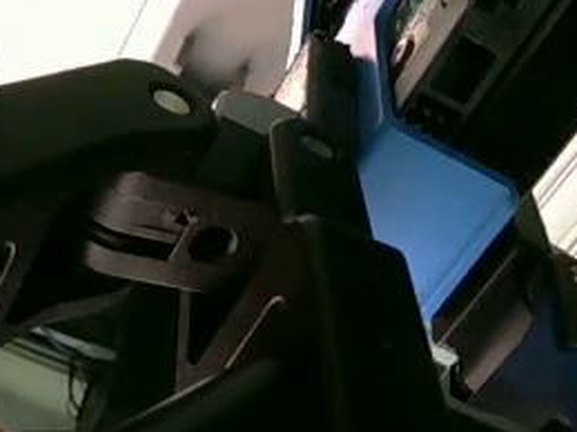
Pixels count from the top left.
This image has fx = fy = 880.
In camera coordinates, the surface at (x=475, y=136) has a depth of 13.2 cm.
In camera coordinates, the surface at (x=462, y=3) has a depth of 12.6 cm.
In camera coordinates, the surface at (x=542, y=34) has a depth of 12.4 cm.
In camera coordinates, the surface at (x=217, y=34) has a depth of 47.6 cm.
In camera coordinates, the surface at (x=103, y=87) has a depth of 10.6 cm.
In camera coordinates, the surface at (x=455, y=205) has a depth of 13.1 cm.
